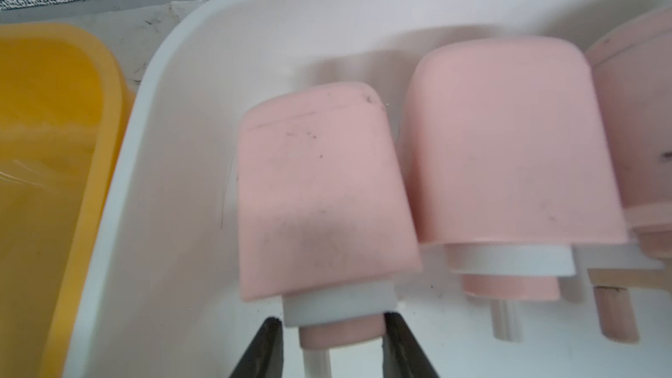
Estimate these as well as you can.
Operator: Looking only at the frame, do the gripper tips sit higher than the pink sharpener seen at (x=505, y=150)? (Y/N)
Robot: N.
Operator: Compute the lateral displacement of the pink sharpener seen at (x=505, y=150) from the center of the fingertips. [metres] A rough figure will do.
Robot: Best guess: 0.05 m right.
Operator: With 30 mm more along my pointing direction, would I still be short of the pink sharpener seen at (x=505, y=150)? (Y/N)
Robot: N.
